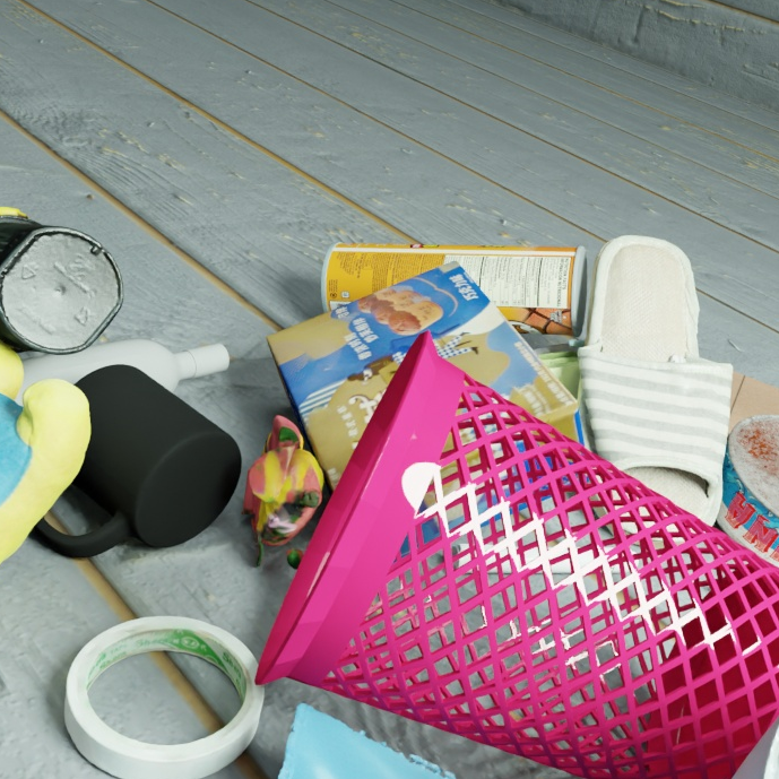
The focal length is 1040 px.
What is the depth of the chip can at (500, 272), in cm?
88.2
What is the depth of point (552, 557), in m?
0.662
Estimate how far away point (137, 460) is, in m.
0.570
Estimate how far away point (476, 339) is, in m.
0.662
